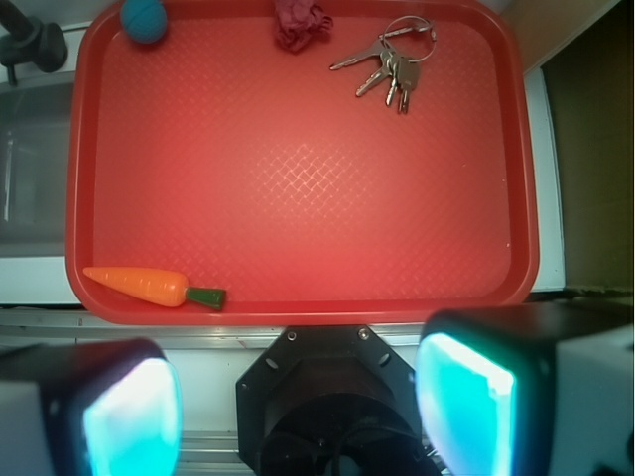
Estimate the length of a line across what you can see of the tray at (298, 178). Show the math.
Physical span ≈ 41.9 cm
Opposite edges: (69, 162), (531, 162)
Apparent span = 531 - 69 = 462 px
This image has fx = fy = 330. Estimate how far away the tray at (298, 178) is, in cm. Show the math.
Depth = focal length × physical span / apparent span = 330 × 41.9 / 462 = 29.9 cm
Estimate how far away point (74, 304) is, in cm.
30.2
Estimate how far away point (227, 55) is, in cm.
30.5
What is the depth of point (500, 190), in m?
0.300
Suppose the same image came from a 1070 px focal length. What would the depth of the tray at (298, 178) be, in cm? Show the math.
Depth = focal length × physical span / apparent span = 1070 × 41.9 / 462 = 97.0 cm
